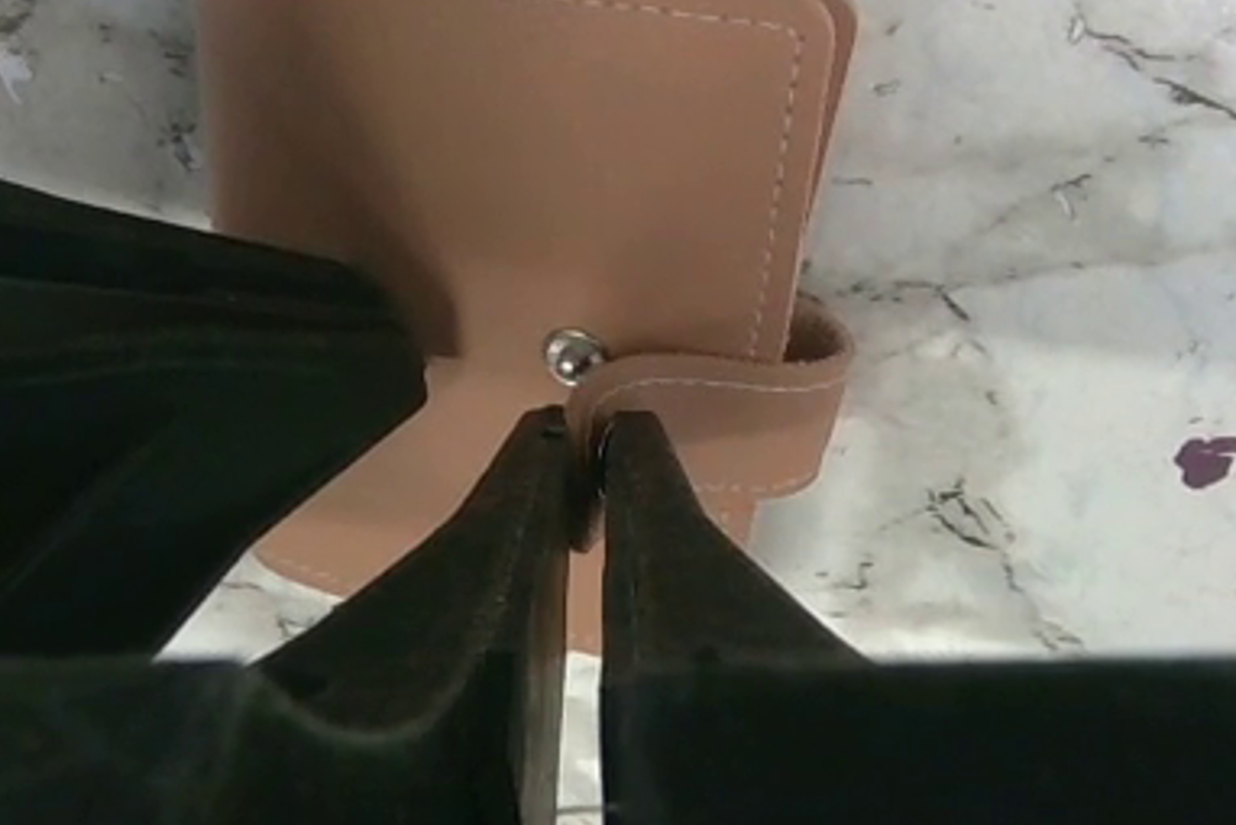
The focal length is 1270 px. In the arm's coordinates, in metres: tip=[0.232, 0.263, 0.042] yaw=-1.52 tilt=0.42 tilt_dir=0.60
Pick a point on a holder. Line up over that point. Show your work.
Holder: pixel (496, 153)
Spot straight below the gripper: (617, 403)
Gap right in the image ≈ -0.013 m
Gap up in the image ≈ 0.032 m
Image right, in the arm's axes = (cos(yaw), sin(yaw)) = (cos(-1.52), sin(-1.52)) = (0.051, -0.999)
Image up, in the arm's axes = (-sin(yaw), cos(yaw)) = (0.999, 0.051)
Move = gap right × image right + gap up × image up = -0.013 × (0.051, -0.999) + 0.032 × (0.999, 0.051) = (0.031, 0.015) m
Target = tip + move = (0.232, 0.263) + (0.031, 0.015) = (0.263, 0.278) m
Distance to move = √(0.031² + 0.015²) = 0.034 m
Lined up before the move (within 0.02 m)? 0.034 ≥ 0.02, so no
